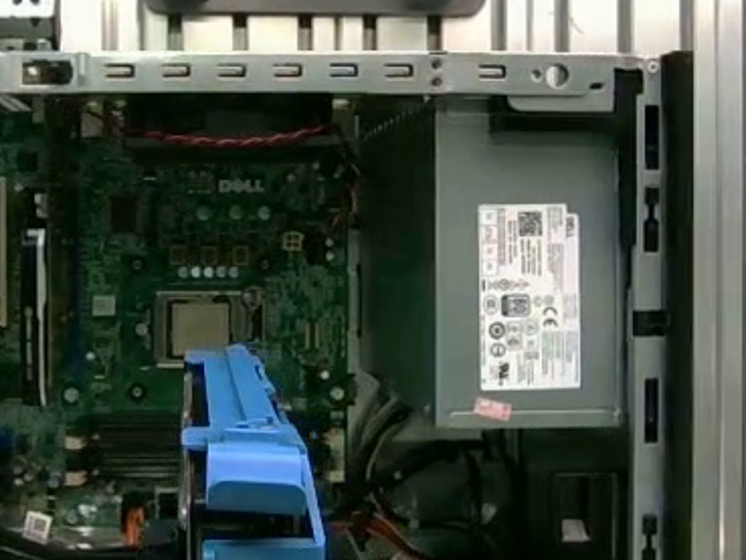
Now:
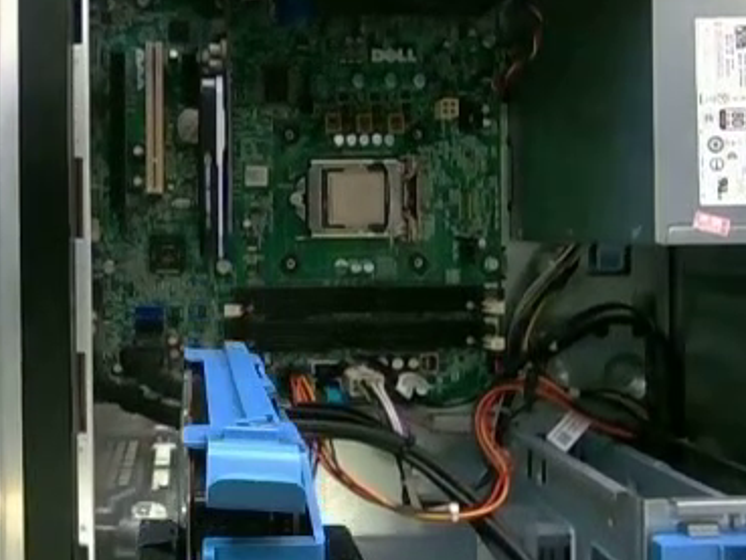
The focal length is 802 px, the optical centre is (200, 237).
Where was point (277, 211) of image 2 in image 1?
[124, 340]
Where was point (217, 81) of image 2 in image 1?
[39, 233]
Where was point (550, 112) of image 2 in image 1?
[382, 255]
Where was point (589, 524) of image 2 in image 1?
out of view
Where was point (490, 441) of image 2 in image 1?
out of view
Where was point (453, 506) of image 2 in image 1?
out of view
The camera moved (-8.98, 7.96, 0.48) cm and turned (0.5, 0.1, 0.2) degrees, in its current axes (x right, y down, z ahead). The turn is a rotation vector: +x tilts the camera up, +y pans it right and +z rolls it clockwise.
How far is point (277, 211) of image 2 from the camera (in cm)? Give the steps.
Match in image 1: (124, 340)
Lens distortion: small
Without the rotation = (124, 340) rotated by (-0.5, -0.1, -0.2) degrees = (123, 347)
Parallax in x = 123 - 277 = -154 px
Pixels from centre = 123 - 200 = -77 px
Depth = (focal length × move right - pixels from centre × move ahead) / parallax = (802 × (-8.98) - (-77) × 0.48) / (-154) = (-7201.96 - (-36.96)) / (-154) = -7165 / (-154) = 46.5 cm
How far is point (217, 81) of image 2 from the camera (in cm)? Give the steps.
Match in image 1: (39, 233)
Lens distortion: small
Without the rotation = (39, 233) rotated by (-0.5, -0.1, -0.2) degrees = (38, 241)
Parallax in x = 38 - 217 = -179 px
Pixels from centre = 38 - 200 = -162 px
Depth = (focal length × move right - pixels from centre × move ahead) / parallax = (802 × (-8.98) - (-162) × 0.48) / (-179) = (-7201.96 - (-77.76)) / (-179) = -7124.2 / (-179) = 39.8 cm
